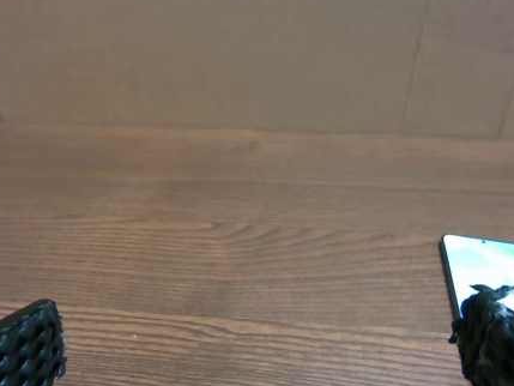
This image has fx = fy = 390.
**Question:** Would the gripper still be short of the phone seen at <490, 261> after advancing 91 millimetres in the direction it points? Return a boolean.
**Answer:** true

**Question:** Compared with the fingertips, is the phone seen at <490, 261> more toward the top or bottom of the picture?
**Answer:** The phone seen at <490, 261> is closer to the top edge than the fingertips.

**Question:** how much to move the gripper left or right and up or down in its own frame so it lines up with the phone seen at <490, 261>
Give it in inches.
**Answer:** You'd move 8.4 inches right and 5.5 inches down.

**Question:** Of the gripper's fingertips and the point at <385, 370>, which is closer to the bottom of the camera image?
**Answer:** The point at <385, 370> is closer to the bottom edge than the gripper's fingertips.

